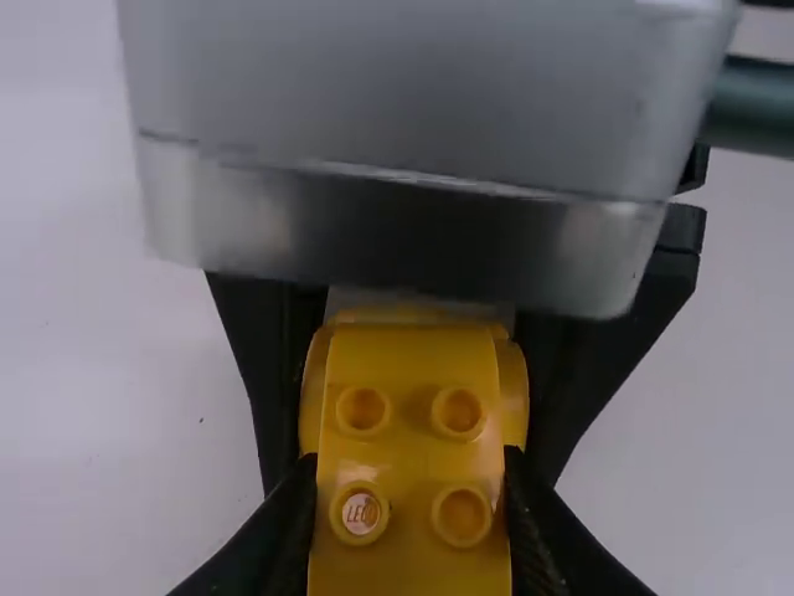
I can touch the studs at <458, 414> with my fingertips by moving 8 mm to the right, 18 mm up and 2 mm back.
